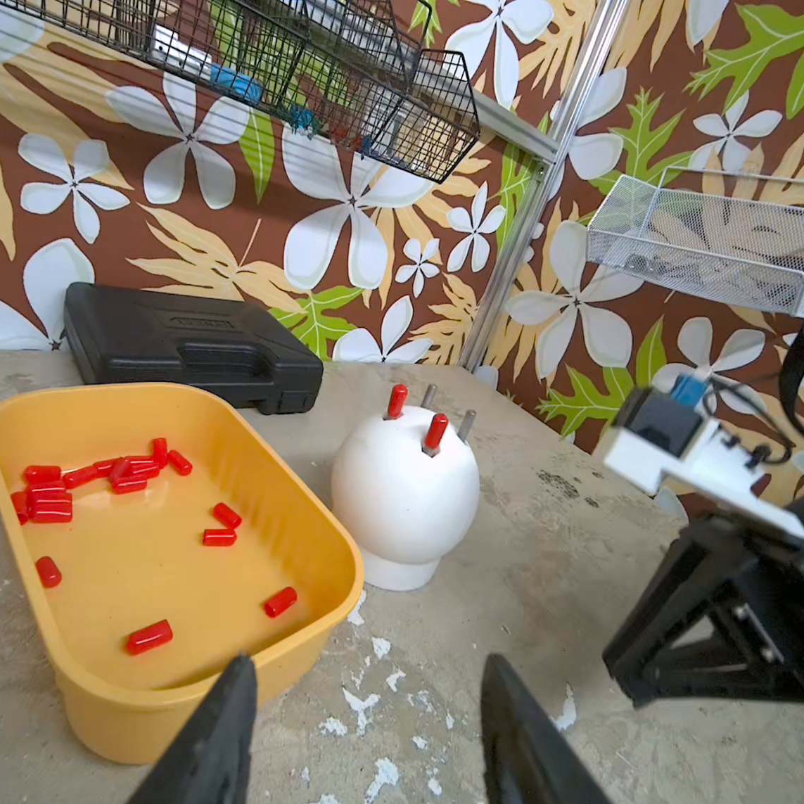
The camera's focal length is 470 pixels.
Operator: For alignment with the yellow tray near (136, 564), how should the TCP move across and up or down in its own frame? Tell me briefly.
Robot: Go 15.5 centimetres left and 13.4 centimetres down.
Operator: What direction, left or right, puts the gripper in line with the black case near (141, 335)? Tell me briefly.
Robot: Pretty sure it's left.
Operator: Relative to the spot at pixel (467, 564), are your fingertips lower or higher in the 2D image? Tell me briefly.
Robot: In the 2D image, the fingertips appear lower than the spot at pixel (467, 564).
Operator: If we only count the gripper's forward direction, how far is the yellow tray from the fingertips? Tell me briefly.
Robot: 17.3 centimetres more.
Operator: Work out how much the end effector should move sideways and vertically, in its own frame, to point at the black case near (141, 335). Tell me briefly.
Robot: Go 22.0 centimetres left and 5.2 centimetres down.
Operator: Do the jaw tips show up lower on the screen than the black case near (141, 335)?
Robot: Yes.
